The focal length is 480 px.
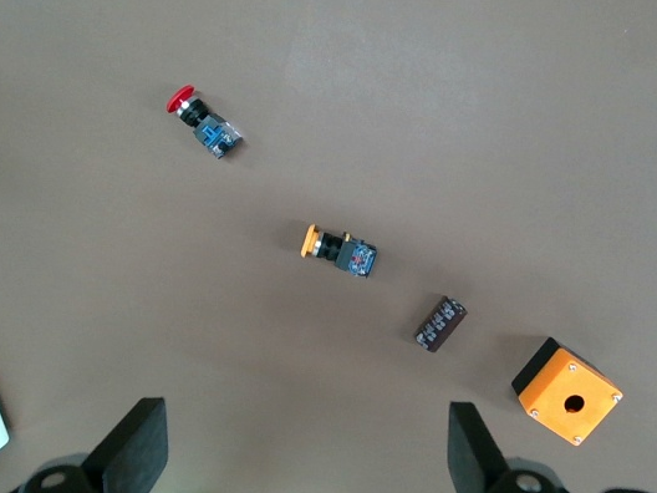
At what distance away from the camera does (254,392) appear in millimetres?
608

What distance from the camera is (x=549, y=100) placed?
19.65 inches

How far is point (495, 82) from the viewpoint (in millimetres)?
501

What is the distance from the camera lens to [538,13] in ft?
1.581

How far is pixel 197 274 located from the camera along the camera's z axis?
1.904 feet

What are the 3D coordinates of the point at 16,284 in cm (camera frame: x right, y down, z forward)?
(-38.6, 4.7, 60.6)

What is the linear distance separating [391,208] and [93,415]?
47.0 cm

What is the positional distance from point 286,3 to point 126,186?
274 millimetres

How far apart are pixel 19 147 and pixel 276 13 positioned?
1.110 feet

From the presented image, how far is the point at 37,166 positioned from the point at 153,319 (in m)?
0.224

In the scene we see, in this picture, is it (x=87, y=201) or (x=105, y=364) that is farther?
(x=105, y=364)

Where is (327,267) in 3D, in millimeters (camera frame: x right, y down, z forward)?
(0, 24, 563)

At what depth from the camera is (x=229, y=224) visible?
0.563 m

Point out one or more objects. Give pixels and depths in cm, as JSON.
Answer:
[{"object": "button", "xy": [203, 125], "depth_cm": 50.5}]

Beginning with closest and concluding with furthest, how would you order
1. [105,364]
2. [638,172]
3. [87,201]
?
[638,172] < [87,201] < [105,364]

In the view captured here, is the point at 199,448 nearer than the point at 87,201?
No

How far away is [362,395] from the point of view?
1.952ft

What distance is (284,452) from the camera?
623mm
